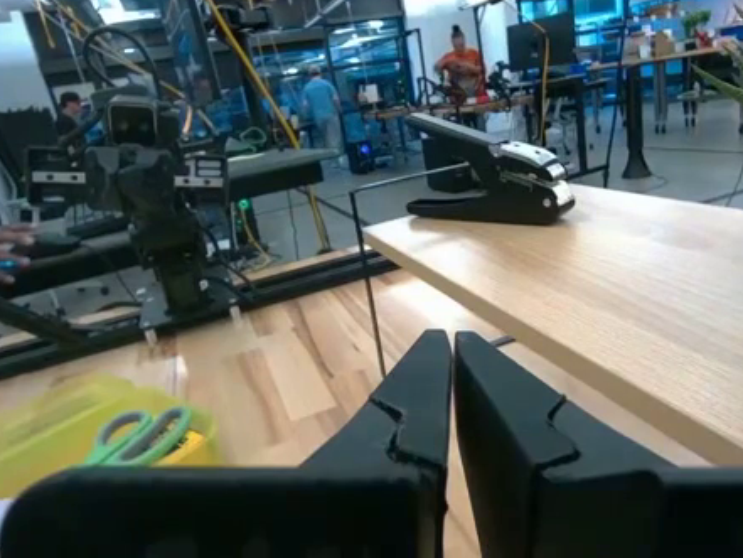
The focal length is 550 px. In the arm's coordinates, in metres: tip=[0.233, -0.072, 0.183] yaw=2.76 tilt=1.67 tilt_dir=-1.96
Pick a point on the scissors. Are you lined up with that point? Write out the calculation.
Scissors: pixel (145, 437)
Spot straight below the gripper: (483, 540)
Error right in the picture ≈ -0.227 m
Error up in the picture ≈ 0.249 m
Picture right, in the arm's axes = (cos(yaw), sin(yaw)) = (cos(2.76), sin(2.76)) = (-0.928, 0.372)
Picture up, in the arm's axes = (-sin(yaw), cos(yaw)) = (-0.372, -0.928)
Move = error right × picture right + error up × picture up = -0.227 × (-0.928, 0.372) + 0.249 × (-0.372, -0.928) = (0.118, -0.316) m
Goal = tip + move = (0.233, -0.072) + (0.118, -0.316) = (0.351, -0.388) m
Distance to move = √(0.118² + (-0.316)²) = 0.337 m
Lined up (within 0.02 m)? 0.337 ≥ 0.02, so no
